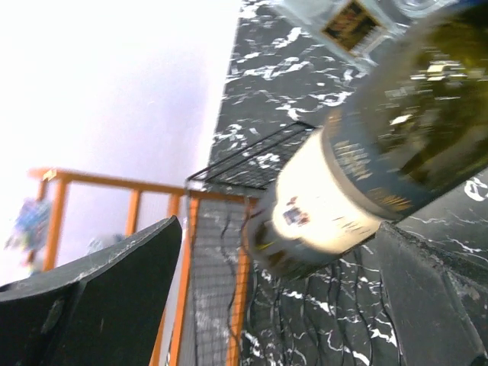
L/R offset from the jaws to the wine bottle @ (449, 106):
2.8 in to the right.
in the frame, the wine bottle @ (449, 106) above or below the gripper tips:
Above.
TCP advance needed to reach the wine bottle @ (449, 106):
1.1 in.
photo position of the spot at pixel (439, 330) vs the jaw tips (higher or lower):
Lower.
